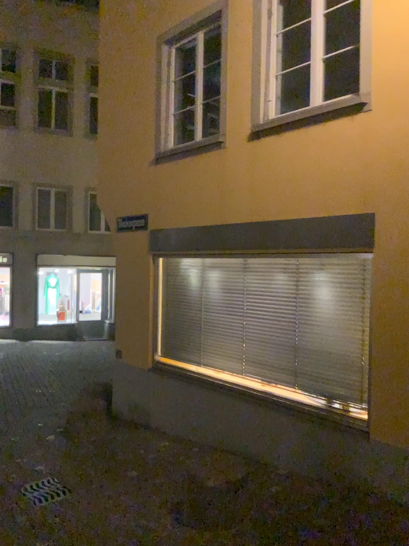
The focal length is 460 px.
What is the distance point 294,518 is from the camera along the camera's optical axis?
3426 millimetres

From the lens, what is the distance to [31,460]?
15.6 feet

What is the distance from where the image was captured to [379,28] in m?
3.66

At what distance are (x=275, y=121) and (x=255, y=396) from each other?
2.78 m

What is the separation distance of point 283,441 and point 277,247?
187 cm

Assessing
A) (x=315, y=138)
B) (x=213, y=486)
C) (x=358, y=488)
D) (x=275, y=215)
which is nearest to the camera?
(x=213, y=486)

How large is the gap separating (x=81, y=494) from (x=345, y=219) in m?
3.32

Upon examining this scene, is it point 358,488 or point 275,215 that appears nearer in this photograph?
point 358,488

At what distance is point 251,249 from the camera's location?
475cm

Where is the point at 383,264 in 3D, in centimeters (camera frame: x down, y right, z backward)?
(-2, 144, -366)

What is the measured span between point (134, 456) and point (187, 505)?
4.15ft

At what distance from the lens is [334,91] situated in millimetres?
4125

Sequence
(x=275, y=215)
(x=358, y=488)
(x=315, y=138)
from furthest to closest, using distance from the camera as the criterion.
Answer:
(x=275, y=215) > (x=315, y=138) > (x=358, y=488)

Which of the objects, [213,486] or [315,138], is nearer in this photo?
[213,486]

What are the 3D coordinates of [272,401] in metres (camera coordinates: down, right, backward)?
(1.33, 0.69, -4.54)

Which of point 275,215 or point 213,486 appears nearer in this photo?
point 213,486

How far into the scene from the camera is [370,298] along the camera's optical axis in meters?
3.79

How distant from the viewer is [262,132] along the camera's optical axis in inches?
181

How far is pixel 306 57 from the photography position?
447 cm

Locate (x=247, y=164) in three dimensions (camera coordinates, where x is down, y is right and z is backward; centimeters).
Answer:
(-107, 45, -475)

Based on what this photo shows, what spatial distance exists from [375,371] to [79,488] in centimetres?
280

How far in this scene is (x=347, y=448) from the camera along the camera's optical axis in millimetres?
3910

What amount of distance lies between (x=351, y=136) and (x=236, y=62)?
1.77 m
